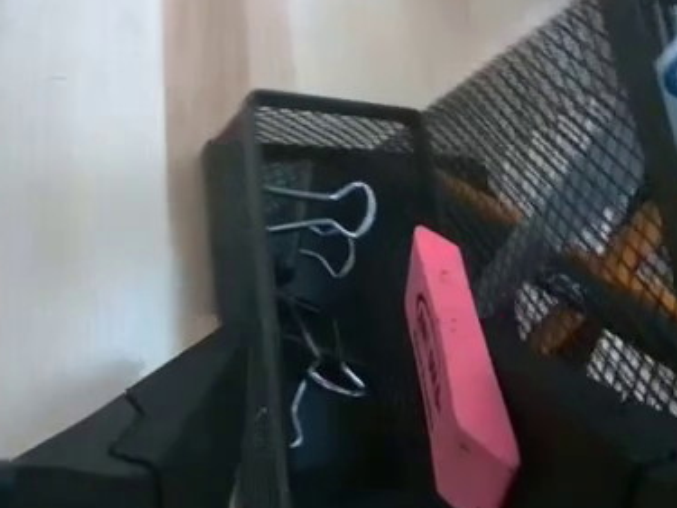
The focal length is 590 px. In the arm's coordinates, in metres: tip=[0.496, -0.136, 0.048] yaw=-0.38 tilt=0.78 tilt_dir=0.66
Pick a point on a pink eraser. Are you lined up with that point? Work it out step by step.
Pink eraser: pixel (461, 373)
Going straight down, the gripper lands at: (356, 340)
Gap right in the picture: about 0.002 m
Gap up in the picture: about -0.008 m
Picture right, in the arm's axes = (cos(yaw), sin(yaw)) = (cos(-0.38), sin(-0.38)) = (0.929, -0.371)
Picture up, in the arm's axes = (-sin(yaw), cos(yaw)) = (0.371, 0.929)
Move = gap right * picture right + gap up * picture up = 0.002 * (0.929, -0.371) + (-0.008) * (0.371, 0.929) = (-0.001, -0.008) m
Target = tip + move = (0.496, -0.136) + (-0.001, -0.008) = (0.495, -0.144) m
Length of the move = sqrt((-0.001)^2 + (-0.008)^2) = 0.008 m
Lined up (within 0.02 m)? 0.008 < 0.02, so yes
